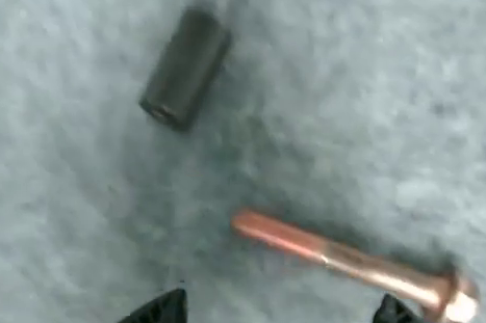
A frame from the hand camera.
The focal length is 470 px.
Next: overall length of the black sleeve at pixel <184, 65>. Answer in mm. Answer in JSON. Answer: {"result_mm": 37}
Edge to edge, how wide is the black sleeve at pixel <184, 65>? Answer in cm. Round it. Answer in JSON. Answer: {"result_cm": 2}
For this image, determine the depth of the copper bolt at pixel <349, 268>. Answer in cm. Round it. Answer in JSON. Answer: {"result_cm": 14}
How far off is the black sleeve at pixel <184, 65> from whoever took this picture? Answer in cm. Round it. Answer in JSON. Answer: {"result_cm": 15}
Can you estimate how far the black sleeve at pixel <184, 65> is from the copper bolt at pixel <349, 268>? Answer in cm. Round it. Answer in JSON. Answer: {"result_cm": 8}
